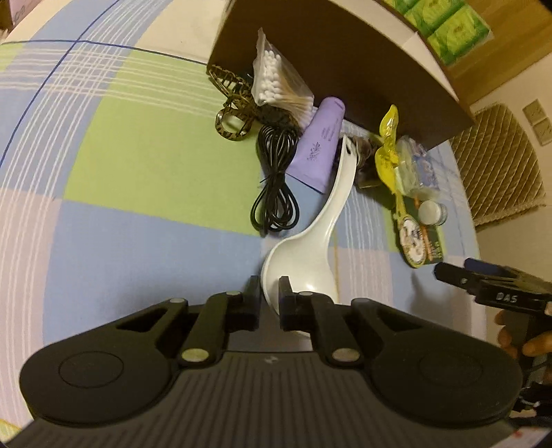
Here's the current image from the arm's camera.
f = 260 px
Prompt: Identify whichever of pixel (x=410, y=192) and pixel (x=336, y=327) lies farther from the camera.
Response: pixel (x=410, y=192)

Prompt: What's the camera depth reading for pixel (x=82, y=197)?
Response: about 13.7 centimeters

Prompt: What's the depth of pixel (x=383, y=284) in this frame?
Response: about 23.5 centimeters

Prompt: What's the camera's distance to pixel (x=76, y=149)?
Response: about 14.0 centimeters

